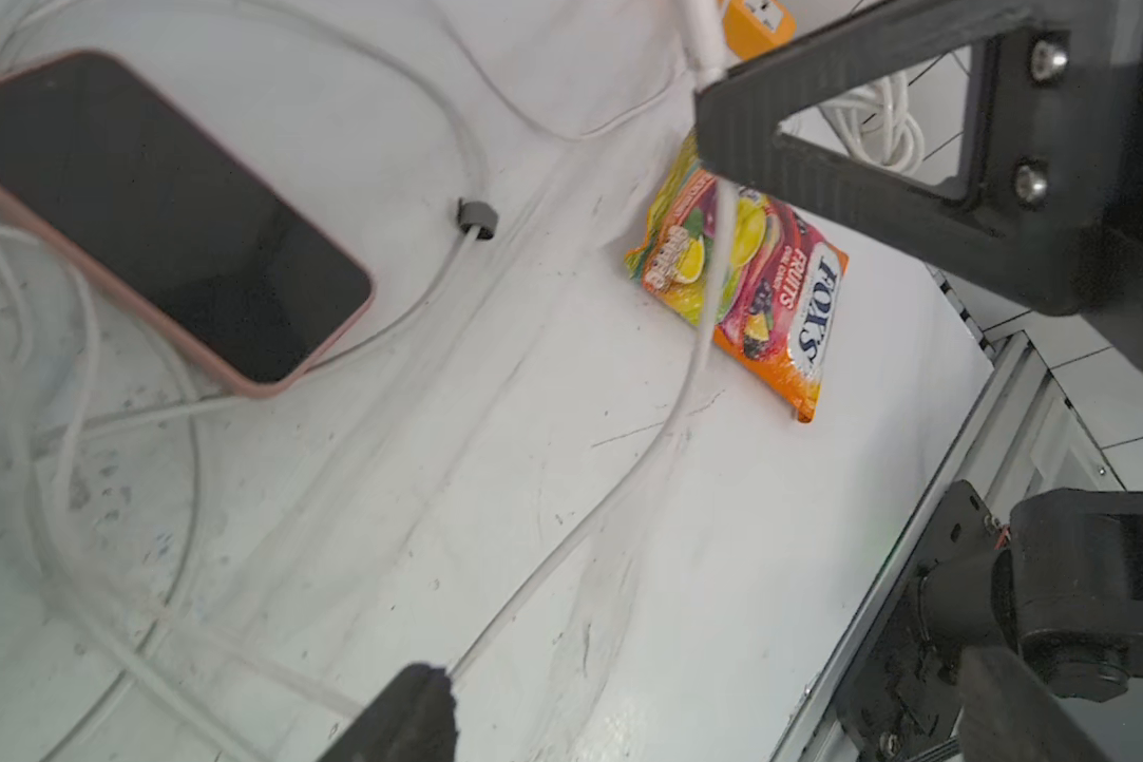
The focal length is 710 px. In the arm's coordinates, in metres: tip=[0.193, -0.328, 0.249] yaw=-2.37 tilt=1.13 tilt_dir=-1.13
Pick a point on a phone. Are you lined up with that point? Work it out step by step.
Phone: at (67, 140)
Going straight down, the gripper lands at: (314, 727)
Error right in the picture ≈ -0.135 m
Error up in the picture ≈ 0.176 m
Picture right, in the arm's axes = (cos(yaw), sin(yaw)) = (cos(-2.37), sin(-2.37)) = (-0.717, -0.697)
Picture up, in the arm's axes = (-sin(yaw), cos(yaw)) = (0.697, -0.717)
Move = error right * picture right + error up * picture up = -0.135 * (-0.717, -0.697) + 0.176 * (0.697, -0.717) = (0.219, -0.032) m
Target = tip + move = (0.193, -0.328) + (0.219, -0.032) = (0.412, -0.360) m
Length of the move = sqrt(0.219^2 + (-0.032)^2) = 0.221 m
Lined up (within 0.02 m)? 0.221 >= 0.02, so no
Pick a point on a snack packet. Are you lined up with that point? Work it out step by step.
Snack packet: at (777, 303)
Going straight down, the gripper lands at: (314, 727)
Error right in the picture ≈ 0.206 m
Error up in the picture ≈ 0.210 m
Picture right, in the arm's axes = (cos(yaw), sin(yaw)) = (cos(-2.37), sin(-2.37)) = (-0.717, -0.697)
Picture up, in the arm's axes = (-sin(yaw), cos(yaw)) = (0.697, -0.717)
Move = error right * picture right + error up * picture up = 0.206 * (-0.717, -0.697) + 0.210 * (0.697, -0.717) = (-0.001, -0.294) m
Target = tip + move = (0.193, -0.328) + (-0.001, -0.294) = (0.192, -0.622) m
Length of the move = sqrt((-0.001)^2 + (-0.294)^2) = 0.294 m
Lined up (within 0.02 m)? 0.294 >= 0.02, so no
